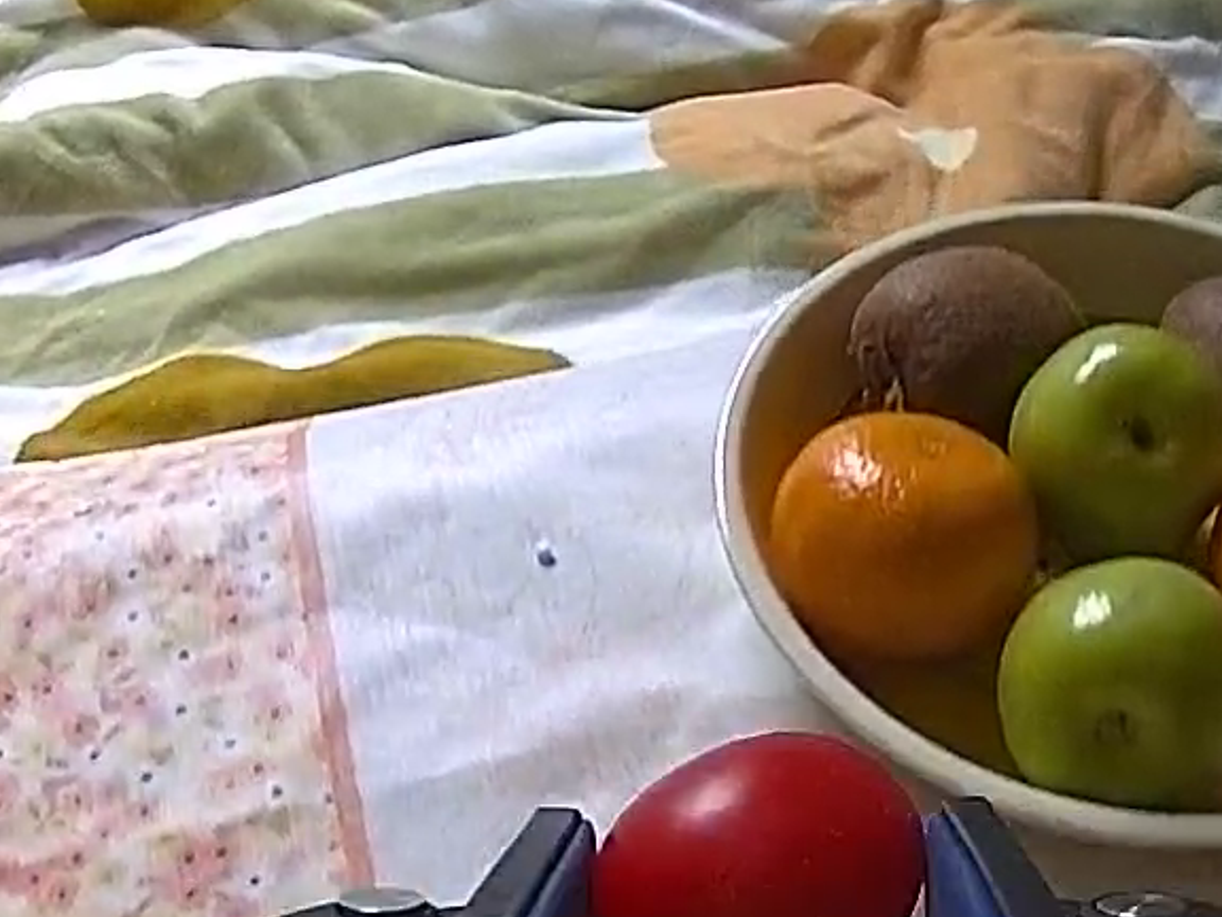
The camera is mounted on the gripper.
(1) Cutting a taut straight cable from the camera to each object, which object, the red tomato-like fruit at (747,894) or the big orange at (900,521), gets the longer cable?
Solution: The big orange
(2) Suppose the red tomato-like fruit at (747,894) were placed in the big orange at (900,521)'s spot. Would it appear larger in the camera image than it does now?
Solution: No
